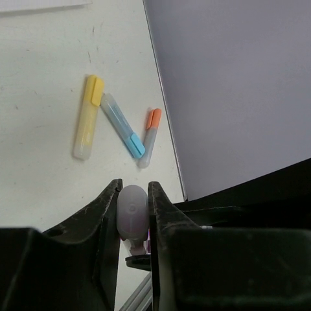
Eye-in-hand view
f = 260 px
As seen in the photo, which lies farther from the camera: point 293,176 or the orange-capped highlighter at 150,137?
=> the orange-capped highlighter at 150,137
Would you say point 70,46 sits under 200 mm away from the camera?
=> no
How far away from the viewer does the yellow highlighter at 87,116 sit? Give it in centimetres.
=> 33.0 cm
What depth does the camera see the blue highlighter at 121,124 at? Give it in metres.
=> 0.390 m
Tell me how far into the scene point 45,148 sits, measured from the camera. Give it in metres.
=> 0.289 m
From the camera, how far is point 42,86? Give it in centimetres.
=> 29.0 cm
